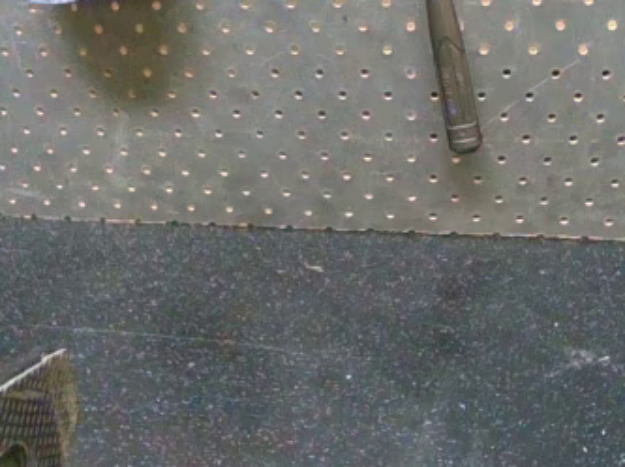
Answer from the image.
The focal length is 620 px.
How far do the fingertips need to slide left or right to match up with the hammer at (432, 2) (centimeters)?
3.2 centimeters right
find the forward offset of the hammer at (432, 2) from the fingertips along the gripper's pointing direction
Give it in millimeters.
240 millimeters
